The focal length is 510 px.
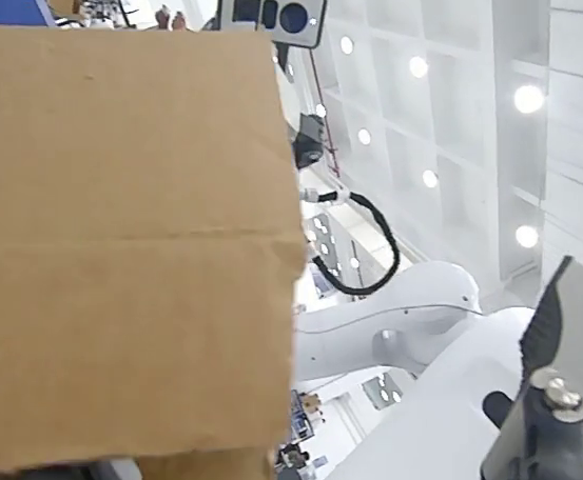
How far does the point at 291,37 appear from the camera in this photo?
1.014ft

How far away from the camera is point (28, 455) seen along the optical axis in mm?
68

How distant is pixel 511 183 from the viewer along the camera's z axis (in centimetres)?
609.7

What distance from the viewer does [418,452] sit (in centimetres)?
41.6

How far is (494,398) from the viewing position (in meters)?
0.405

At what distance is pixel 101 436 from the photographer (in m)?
0.070

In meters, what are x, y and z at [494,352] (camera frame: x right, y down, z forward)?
(0.178, 0.098, 0.434)

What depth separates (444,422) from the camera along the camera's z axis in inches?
16.55

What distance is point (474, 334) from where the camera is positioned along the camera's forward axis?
0.477m

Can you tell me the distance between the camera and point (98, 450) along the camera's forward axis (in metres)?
0.070
